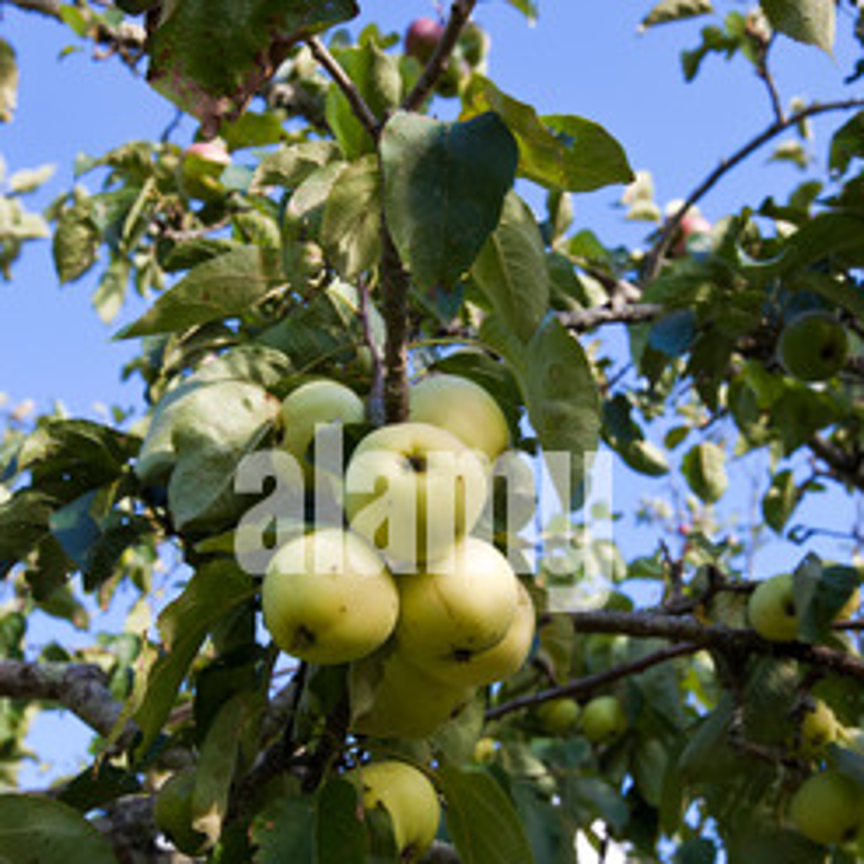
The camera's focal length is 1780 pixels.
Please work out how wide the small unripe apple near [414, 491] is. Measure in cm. 5.4 cm
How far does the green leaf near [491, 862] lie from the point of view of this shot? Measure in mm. 786 mm
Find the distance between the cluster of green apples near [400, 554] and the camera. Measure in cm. 70.5 cm
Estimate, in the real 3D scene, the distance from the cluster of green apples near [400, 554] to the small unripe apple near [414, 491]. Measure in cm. 3.1 cm
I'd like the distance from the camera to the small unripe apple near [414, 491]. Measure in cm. 68.8 cm
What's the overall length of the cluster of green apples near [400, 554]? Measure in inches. 5.4 in
